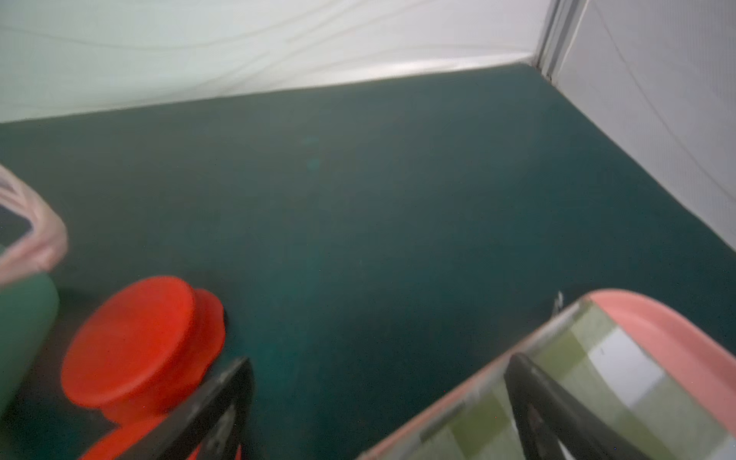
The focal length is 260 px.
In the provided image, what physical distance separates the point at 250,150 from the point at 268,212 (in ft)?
0.344

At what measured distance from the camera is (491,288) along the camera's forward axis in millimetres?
173

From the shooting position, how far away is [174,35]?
36.0 cm

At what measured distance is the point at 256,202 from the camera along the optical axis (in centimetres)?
24.0

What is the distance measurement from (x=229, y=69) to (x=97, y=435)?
1.366 ft

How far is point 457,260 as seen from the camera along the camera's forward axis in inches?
7.40

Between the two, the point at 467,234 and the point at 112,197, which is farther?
the point at 112,197

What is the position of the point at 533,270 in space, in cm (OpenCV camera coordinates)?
(10.9, 3.0, 17.9)

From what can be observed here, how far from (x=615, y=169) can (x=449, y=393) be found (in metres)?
0.242

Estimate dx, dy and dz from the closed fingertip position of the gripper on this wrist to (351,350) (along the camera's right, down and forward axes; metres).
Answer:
(-0.016, 0.021, 0.061)

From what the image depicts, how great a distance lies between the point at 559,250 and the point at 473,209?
2.58 inches

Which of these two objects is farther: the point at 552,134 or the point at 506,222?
the point at 552,134

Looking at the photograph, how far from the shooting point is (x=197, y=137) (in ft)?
1.050

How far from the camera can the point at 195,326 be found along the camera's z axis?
14.8cm

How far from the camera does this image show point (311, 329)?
0.541ft

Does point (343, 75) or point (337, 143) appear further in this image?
point (343, 75)

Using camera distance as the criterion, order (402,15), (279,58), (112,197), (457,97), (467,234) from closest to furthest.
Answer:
(467,234), (112,197), (457,97), (402,15), (279,58)

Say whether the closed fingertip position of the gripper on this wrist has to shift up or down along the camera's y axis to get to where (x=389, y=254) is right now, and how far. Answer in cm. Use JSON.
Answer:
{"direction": "up", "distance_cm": 2.9}

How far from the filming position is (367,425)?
133mm

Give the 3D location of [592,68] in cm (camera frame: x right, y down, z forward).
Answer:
(28.2, -18.9, 33.7)

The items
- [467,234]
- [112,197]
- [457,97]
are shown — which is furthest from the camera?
[457,97]

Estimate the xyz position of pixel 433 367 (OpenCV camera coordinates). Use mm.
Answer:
(32, 76, 147)

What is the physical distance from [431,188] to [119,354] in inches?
8.97

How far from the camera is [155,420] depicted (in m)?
0.120

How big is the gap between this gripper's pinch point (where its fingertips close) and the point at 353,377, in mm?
62

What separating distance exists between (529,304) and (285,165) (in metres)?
0.244

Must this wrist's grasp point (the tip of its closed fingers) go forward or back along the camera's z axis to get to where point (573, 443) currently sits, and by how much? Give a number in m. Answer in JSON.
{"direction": "back", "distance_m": 0.036}
